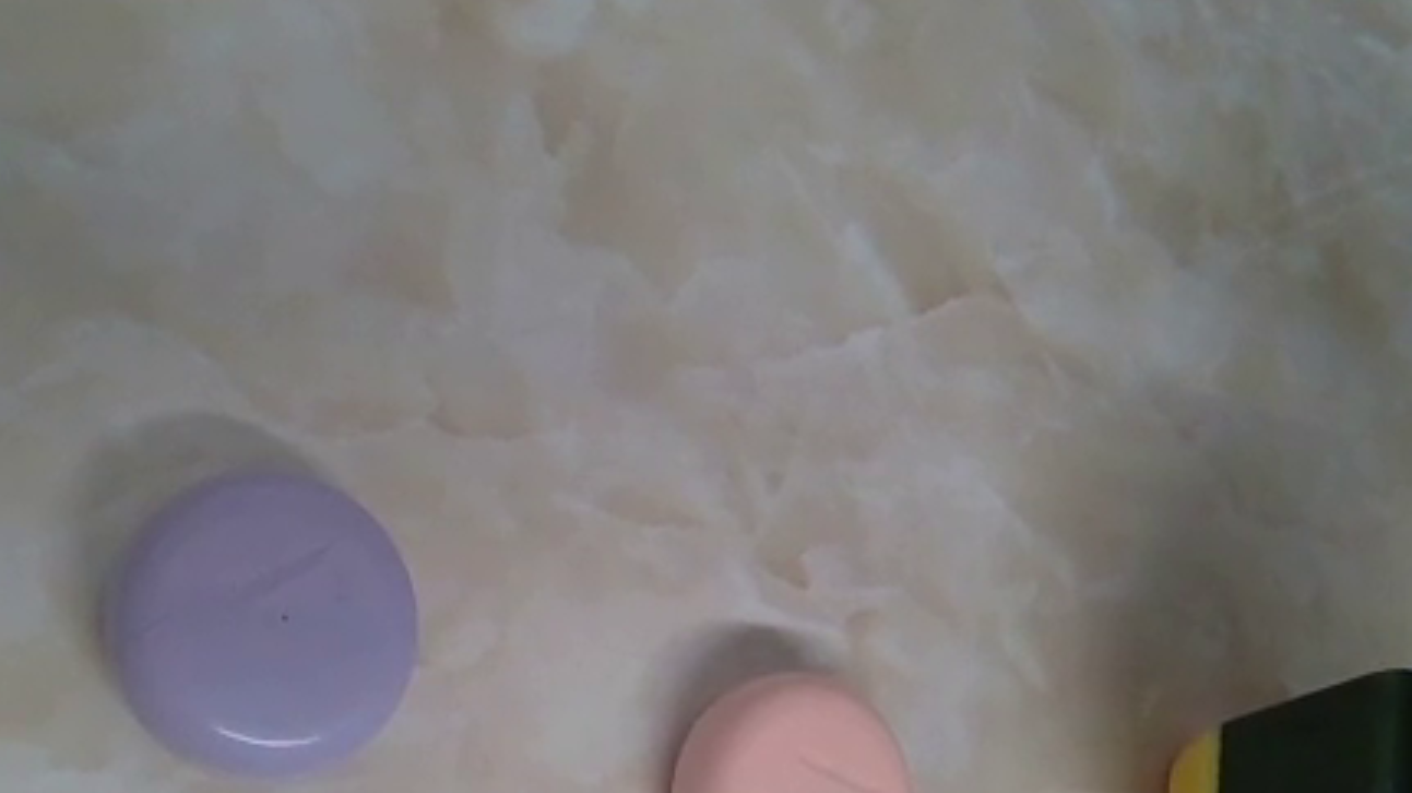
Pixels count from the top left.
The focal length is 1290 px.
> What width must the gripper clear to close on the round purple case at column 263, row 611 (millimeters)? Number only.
48
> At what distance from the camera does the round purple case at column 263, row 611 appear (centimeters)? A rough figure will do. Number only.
20
